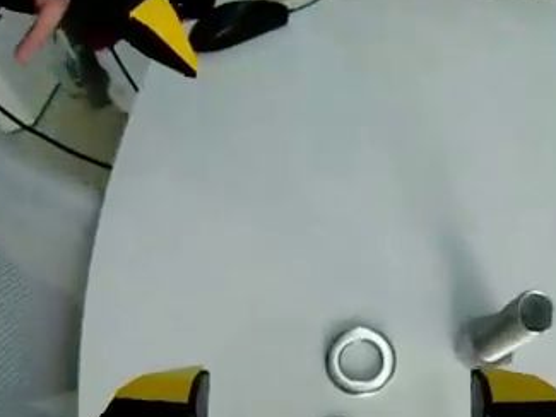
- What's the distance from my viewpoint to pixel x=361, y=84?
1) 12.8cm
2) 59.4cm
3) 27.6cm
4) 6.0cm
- 3)
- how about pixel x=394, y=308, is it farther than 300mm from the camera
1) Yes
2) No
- 2)
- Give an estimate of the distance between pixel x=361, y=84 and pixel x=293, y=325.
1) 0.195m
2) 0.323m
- 1)
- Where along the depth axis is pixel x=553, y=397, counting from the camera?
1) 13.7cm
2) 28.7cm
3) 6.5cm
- 3)
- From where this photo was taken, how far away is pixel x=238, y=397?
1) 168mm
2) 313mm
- 1)
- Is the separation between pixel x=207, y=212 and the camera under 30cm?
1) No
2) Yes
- 2)
